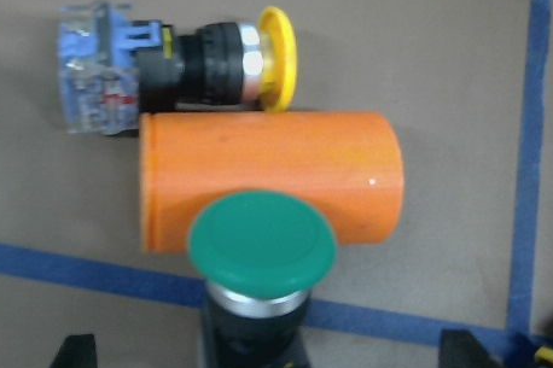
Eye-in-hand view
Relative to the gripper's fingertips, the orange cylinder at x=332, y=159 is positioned 0.024 metres right, 0.051 metres up and 0.022 metres forward.
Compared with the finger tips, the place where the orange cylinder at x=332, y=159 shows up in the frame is higher.
